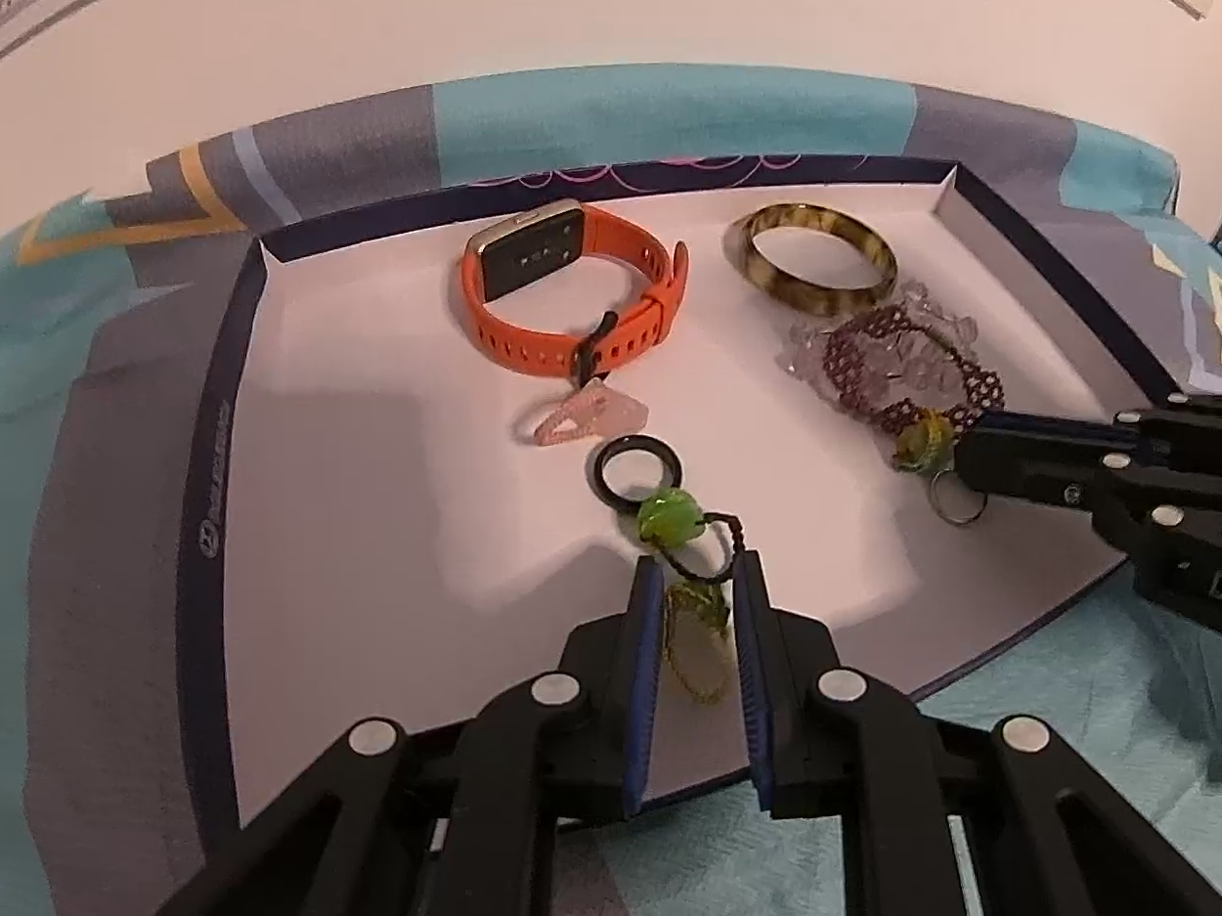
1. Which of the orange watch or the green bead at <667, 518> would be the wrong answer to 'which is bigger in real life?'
The green bead.
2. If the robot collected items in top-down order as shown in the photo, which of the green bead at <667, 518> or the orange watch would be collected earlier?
The orange watch.
